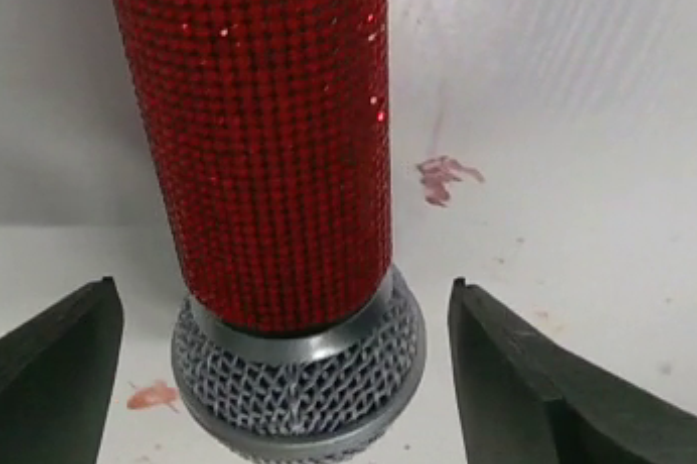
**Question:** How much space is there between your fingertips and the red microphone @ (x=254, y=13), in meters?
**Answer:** 0.06 meters

